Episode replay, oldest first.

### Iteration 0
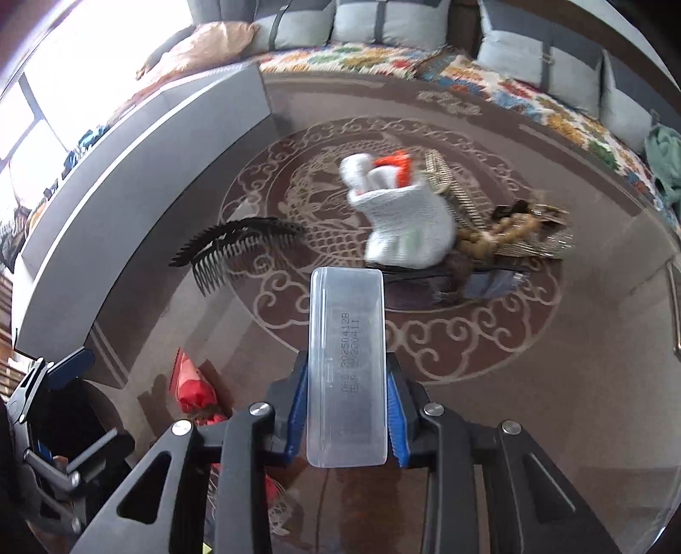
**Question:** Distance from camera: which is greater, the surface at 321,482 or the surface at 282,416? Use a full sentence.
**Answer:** Ranking the surface at 321,482 and the surface at 282,416 by depth, the farther comes out as the surface at 321,482.

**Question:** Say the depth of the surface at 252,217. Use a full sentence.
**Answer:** Seen from the camera, the surface at 252,217 lies at a depth of 20.9 centimetres.

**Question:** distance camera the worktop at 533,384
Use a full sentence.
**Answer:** The distance from the camera to the worktop at 533,384 is 15.1 centimetres.


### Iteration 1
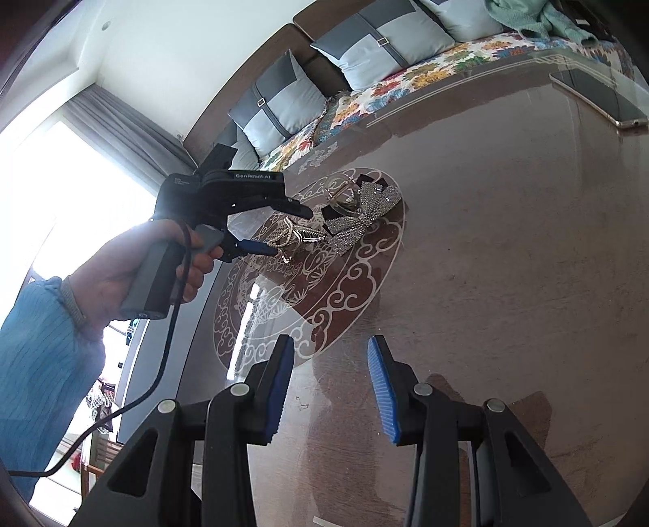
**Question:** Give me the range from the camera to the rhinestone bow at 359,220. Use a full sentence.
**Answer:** The image puts the rhinestone bow at 359,220 at a depth of 24.4 centimetres.

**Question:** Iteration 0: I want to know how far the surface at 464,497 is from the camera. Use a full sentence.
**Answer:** The estimated depth of the surface at 464,497 from the camera is 4.1 centimetres.

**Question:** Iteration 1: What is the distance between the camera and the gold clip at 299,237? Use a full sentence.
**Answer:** The gold clip at 299,237 lies at roughly 32.9 centimetres from the camera.

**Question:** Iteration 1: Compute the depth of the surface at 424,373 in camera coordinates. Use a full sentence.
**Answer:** Measured from the camera, the surface at 424,373 is 14.2 centimetres away.

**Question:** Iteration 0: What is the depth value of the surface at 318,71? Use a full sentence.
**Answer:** The surface at 318,71 lies at roughly 44.2 centimetres from the camera.

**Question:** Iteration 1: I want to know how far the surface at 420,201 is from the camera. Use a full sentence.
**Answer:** The surface at 420,201 is at a depth of 22.3 centimetres.

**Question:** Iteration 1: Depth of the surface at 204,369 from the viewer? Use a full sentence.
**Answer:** In camera coordinates, the surface at 204,369 has a depth of 34.7 centimetres.

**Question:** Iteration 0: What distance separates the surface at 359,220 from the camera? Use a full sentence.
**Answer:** The surface at 359,220 is at a depth of 22.6 centimetres.

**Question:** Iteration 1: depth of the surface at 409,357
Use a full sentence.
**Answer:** Seen from the camera, the surface at 409,357 lies at a depth of 15.5 centimetres.

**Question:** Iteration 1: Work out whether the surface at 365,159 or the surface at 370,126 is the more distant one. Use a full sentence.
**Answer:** Between the surface at 365,159 and the surface at 370,126, the one lying at greater depth is the surface at 370,126.

